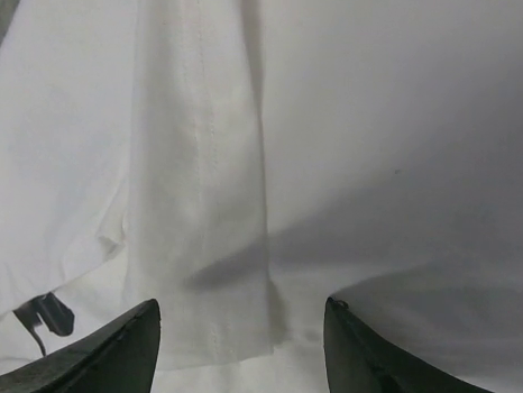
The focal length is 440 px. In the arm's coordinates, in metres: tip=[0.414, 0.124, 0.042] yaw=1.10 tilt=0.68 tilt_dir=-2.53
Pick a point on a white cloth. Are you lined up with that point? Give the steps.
White cloth: pixel (432, 121)
Going straight down, the gripper lands at: (270, 285)
Gap right in the image ≈ 0.042 m
Gap up in the image ≈ 0.064 m
Image right, in the arm's axes = (cos(yaw), sin(yaw)) = (cos(1.10), sin(1.10)) = (0.454, 0.891)
Image up, in the arm's axes = (-sin(yaw), cos(yaw)) = (-0.891, 0.454)
Move = gap right × image right + gap up × image up = 0.042 × (0.454, 0.891) + 0.064 × (-0.891, 0.454) = (-0.038, 0.066) m
Goal = tip + move = (0.414, 0.124) + (-0.038, 0.066) = (0.376, 0.190) m
Distance to move = √((-0.038)² + 0.066²) = 0.076 m
Lined up (within 0.02 m)? 0.076 ≥ 0.02, so no
